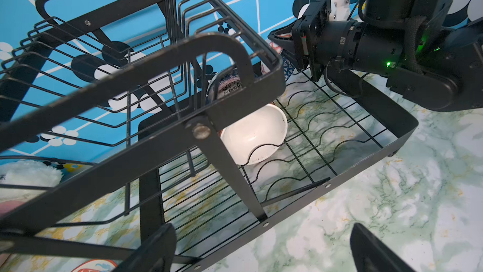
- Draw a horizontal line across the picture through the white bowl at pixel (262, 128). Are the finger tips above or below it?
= Below.
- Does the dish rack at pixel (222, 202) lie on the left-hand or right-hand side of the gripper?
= left
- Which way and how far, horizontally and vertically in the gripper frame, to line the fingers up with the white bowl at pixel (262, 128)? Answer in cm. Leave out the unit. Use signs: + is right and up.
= (0.6, -6.0)
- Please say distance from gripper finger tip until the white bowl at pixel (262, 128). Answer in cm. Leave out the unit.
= 24.9
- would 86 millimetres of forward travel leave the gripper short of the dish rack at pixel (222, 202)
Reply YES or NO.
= YES.
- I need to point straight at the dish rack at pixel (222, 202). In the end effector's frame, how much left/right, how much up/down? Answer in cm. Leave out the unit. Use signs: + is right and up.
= (-6.3, -15.7)
